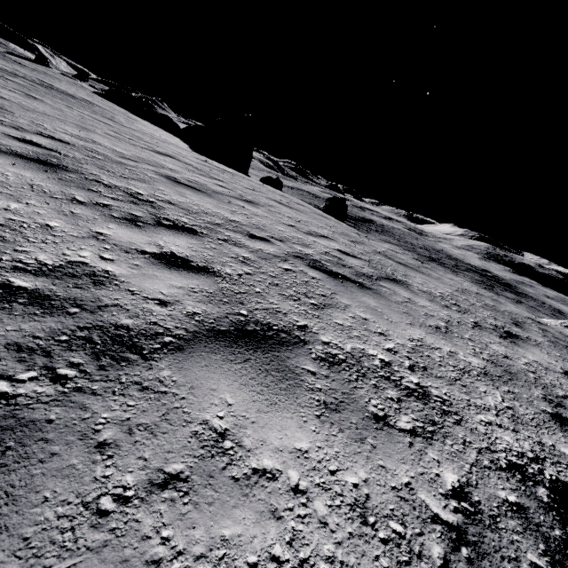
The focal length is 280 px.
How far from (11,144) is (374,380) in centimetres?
573

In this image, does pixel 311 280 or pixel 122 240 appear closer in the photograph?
pixel 122 240

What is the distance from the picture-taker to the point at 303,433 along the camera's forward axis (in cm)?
148

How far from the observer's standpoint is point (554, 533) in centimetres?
150

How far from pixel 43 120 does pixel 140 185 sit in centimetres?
442

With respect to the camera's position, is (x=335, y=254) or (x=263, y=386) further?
(x=335, y=254)

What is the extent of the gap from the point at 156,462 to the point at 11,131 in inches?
248

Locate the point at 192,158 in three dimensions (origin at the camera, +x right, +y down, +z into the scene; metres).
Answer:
(-3.72, -5.09, 11.52)

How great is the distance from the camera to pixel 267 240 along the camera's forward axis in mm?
4578

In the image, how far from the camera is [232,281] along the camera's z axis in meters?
2.77

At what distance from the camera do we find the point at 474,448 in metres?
1.87

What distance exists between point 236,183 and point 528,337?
886 centimetres

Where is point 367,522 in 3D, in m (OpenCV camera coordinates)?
(0.35, 1.00, 1.19)

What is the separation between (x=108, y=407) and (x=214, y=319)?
94 cm

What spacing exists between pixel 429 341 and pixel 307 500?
2.63 meters

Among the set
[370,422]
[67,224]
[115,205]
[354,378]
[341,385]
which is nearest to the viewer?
[370,422]

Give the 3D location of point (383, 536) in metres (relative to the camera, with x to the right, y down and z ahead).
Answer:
(0.41, 1.04, 1.17)

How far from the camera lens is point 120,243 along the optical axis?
103 inches

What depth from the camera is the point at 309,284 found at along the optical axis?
3.49 metres

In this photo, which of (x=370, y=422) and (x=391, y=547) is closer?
(x=391, y=547)

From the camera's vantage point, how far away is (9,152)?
3.76 m

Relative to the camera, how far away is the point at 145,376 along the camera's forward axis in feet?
4.69

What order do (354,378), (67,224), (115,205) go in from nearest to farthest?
(354,378) → (67,224) → (115,205)
